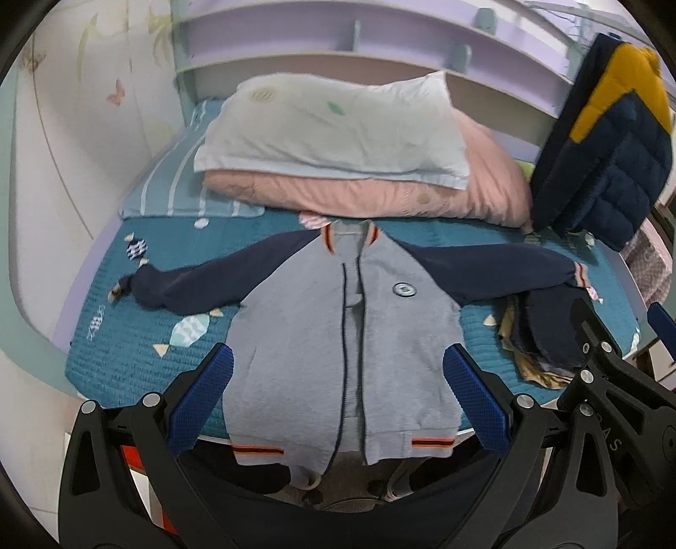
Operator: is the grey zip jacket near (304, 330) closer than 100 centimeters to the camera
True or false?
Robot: True
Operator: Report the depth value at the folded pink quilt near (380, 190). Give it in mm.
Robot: Its depth is about 649 millimeters.
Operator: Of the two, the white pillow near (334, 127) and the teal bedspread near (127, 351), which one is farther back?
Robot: The white pillow is deeper.
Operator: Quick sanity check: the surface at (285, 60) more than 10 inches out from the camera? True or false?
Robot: True
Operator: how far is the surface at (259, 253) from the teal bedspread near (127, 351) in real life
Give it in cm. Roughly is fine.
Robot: Estimated: 39 centimeters.
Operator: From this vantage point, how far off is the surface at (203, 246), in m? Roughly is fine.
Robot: I'd estimate 0.60 meters.
